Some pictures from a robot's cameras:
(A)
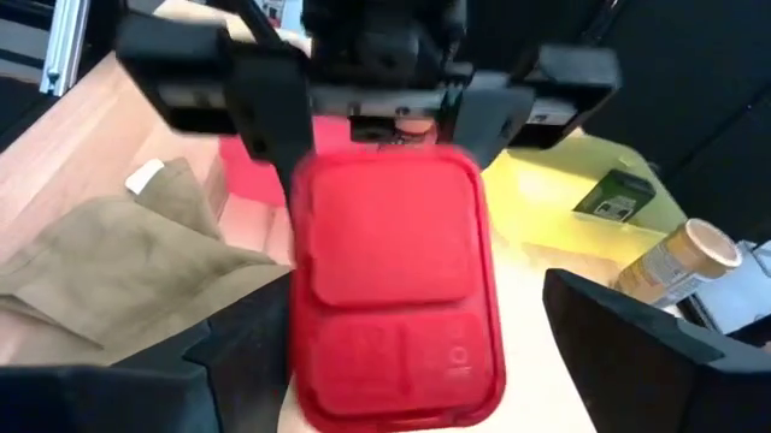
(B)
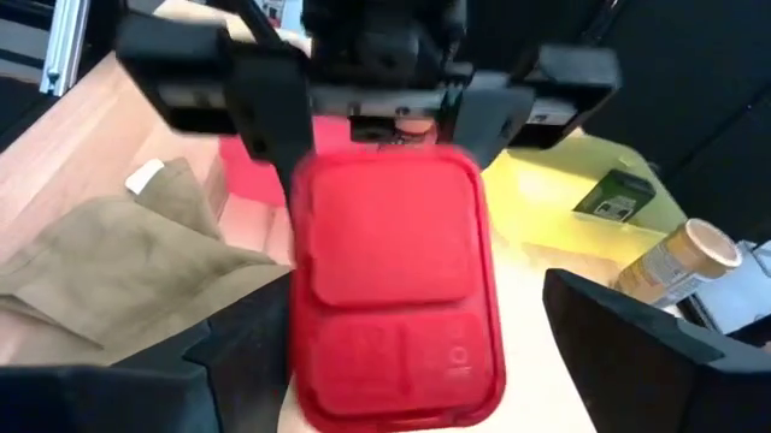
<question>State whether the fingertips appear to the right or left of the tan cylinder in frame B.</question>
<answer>Left</answer>
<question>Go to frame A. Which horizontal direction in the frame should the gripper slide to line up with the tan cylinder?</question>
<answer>Right</answer>
